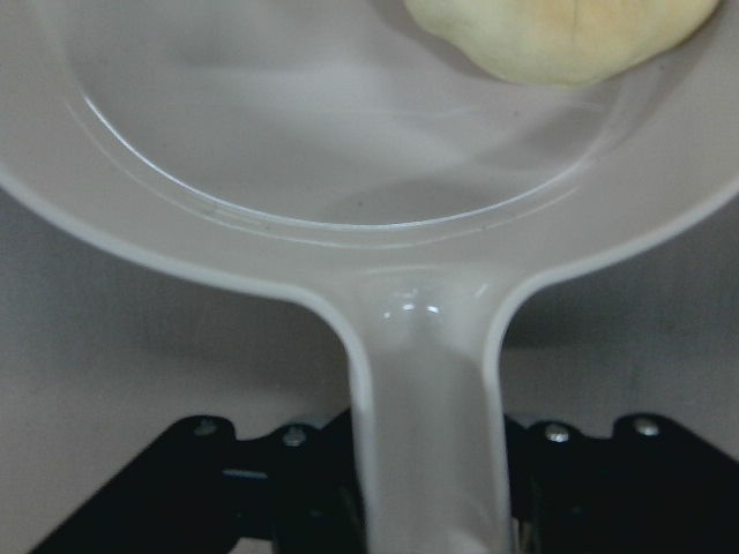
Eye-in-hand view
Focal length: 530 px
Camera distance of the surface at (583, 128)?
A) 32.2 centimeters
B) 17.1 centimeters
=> B) 17.1 centimeters
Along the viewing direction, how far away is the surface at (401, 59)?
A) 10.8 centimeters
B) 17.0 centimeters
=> B) 17.0 centimeters
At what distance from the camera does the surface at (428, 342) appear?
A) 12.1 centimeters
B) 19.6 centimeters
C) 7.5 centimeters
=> A) 12.1 centimeters
